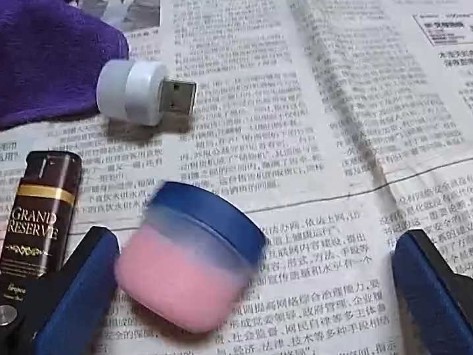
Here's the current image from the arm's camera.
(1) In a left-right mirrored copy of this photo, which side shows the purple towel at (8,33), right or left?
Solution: right
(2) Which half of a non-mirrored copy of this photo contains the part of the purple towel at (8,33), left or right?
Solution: left
